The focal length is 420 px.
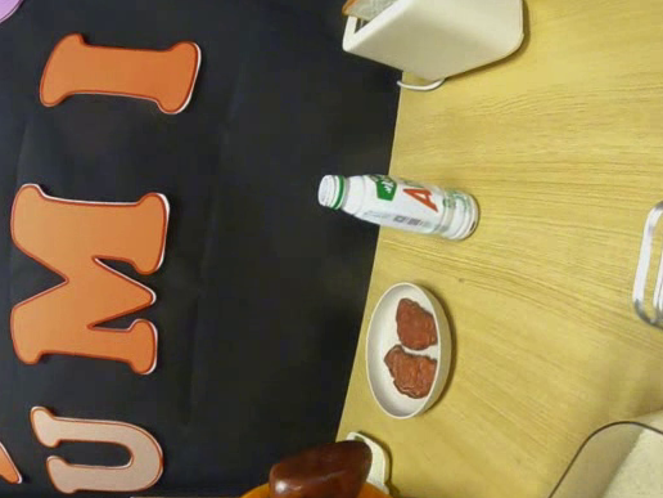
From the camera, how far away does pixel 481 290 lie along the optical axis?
0.456m

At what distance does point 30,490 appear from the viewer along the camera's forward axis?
0.668 meters

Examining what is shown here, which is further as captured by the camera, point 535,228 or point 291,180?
point 291,180

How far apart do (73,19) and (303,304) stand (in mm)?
802

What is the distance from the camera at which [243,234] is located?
73.7 cm

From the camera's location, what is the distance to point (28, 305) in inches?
24.72

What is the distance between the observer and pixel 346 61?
2.384ft

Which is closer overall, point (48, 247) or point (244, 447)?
point (48, 247)

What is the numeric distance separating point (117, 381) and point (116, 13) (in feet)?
2.713

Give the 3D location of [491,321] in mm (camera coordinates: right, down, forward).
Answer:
(179, 86, 429)

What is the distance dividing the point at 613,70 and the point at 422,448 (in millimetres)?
568

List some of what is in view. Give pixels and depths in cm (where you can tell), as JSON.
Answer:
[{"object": "pale wooden table", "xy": [635, 120]}, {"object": "small plate", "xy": [409, 350], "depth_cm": 57.0}, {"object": "bottle", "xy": [398, 206], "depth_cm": 42.9}, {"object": "wooden spoon", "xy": [318, 488], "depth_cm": 9.5}, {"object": "toaster", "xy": [434, 18], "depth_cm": 36.1}]

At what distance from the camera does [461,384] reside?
457 millimetres

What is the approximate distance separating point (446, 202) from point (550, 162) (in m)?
0.129

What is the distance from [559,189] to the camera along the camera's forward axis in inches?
13.99

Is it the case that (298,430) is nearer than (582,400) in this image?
No

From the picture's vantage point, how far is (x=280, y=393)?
0.819m

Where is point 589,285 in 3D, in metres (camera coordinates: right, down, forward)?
(0.225, 0.028, 0.309)
